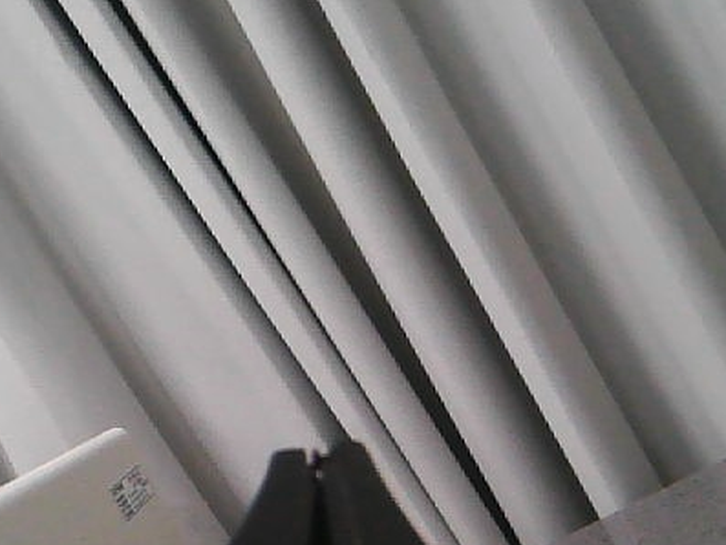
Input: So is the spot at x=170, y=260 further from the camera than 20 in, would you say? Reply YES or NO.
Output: YES
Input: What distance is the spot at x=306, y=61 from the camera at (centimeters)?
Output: 64.1 cm
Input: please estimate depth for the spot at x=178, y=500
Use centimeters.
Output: 64.1 cm
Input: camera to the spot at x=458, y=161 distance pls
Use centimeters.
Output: 64.2 cm
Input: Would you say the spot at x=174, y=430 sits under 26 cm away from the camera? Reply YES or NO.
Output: NO
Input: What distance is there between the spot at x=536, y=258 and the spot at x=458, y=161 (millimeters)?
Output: 90 mm
